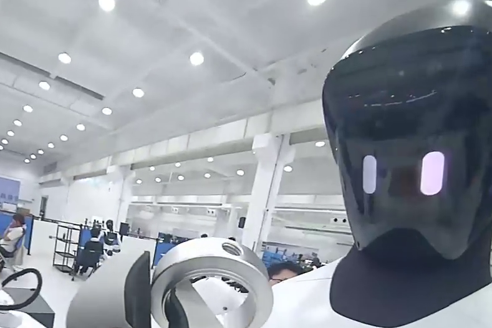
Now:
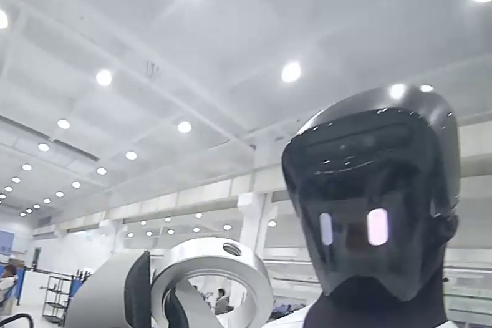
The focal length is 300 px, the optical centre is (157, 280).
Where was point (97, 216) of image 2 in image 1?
[104, 162]
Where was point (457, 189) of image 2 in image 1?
out of view
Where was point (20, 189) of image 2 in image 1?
[22, 133]
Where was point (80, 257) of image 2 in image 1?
[88, 205]
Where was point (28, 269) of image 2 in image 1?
[36, 218]
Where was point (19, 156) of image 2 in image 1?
[20, 97]
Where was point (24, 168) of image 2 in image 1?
[25, 109]
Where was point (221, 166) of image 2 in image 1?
[237, 104]
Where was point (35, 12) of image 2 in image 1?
out of view
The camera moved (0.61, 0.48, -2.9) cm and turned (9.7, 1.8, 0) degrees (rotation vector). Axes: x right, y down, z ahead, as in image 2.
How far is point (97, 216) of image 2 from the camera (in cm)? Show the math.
In image 1: (104, 162)
Lens distortion: small
Corrected for the turn = (104, 162) rotated by (-9.7, -1.8, 0) degrees = (97, 217)
Parallax in y = 217 - 216 = 1 px, too small to triangulate
Depth ≈ 764.8 cm
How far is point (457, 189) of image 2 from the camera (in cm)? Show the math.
In image 1: out of view, so can't triangulate
Depth ≈ 26.9 cm
